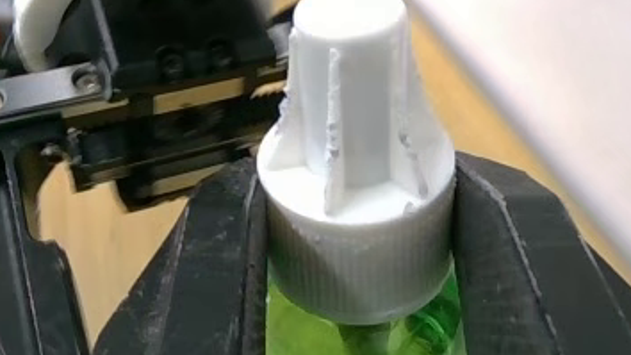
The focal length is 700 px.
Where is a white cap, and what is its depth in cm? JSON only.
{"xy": [355, 159], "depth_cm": 8.2}
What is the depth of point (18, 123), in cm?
13.0
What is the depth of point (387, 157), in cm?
8.3
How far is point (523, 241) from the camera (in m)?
0.072
